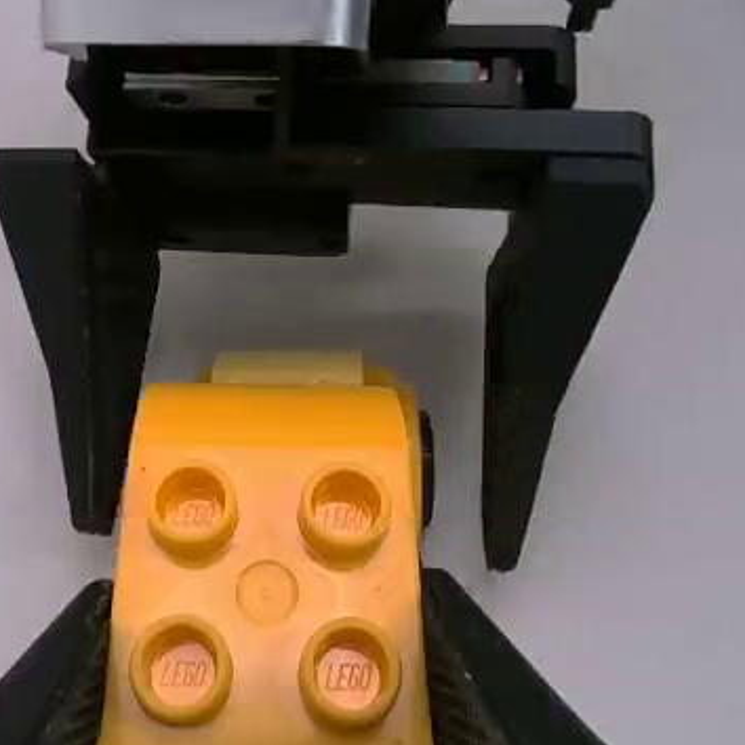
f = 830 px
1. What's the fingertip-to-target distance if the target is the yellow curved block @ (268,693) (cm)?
1.5
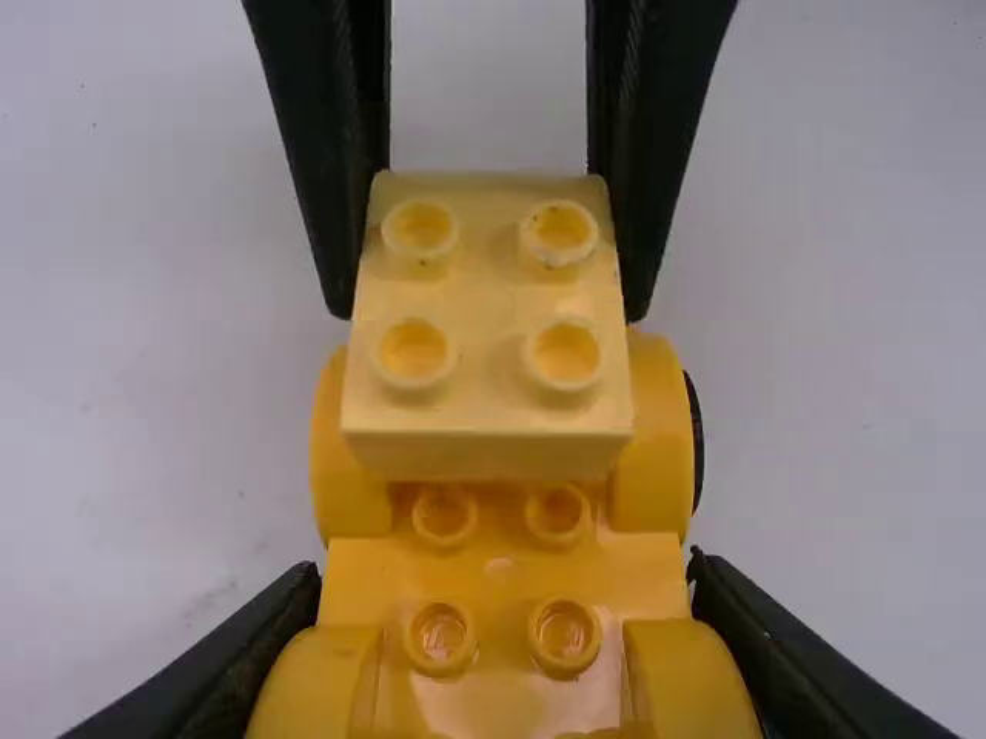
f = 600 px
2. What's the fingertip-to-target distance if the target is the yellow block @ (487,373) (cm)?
4.5
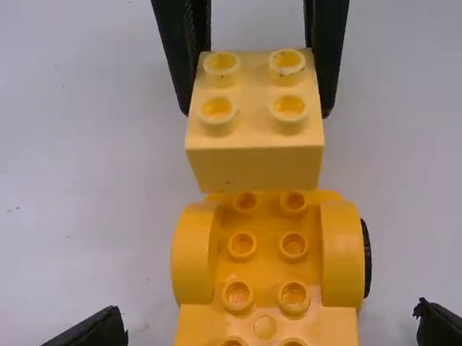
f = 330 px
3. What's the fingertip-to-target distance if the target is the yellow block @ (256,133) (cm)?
5.4
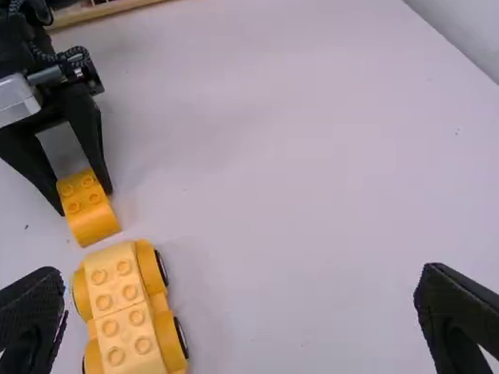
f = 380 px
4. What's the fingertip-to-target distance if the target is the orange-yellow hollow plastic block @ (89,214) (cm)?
21.6
